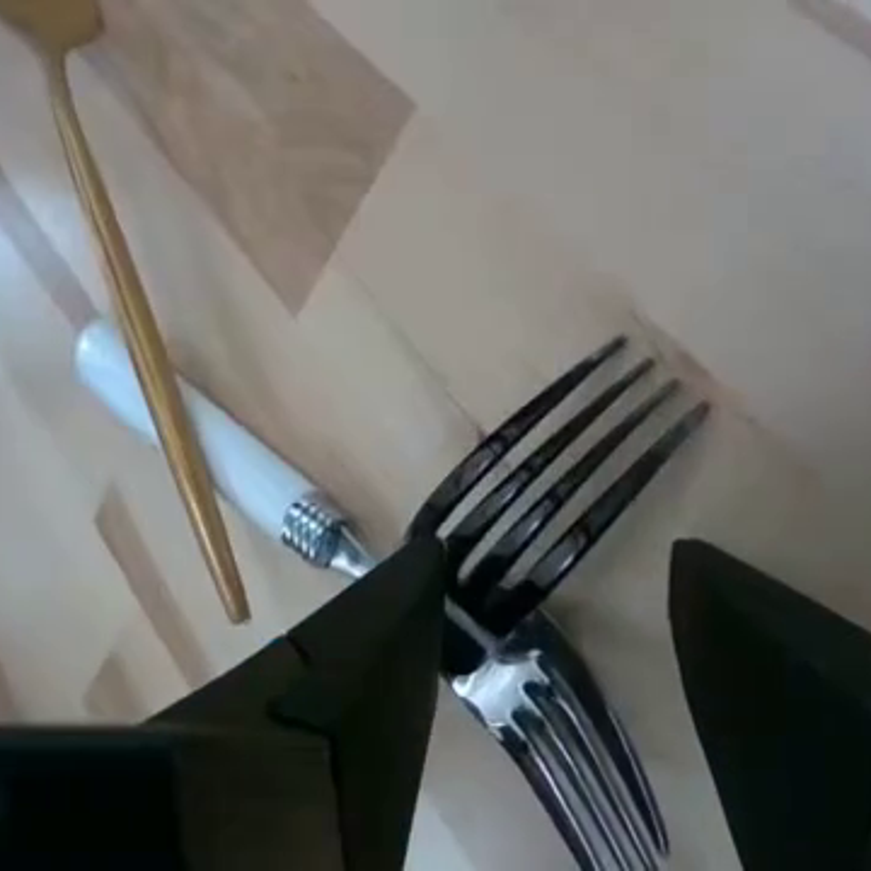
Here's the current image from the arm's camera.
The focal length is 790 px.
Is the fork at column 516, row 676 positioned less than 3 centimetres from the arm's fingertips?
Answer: yes
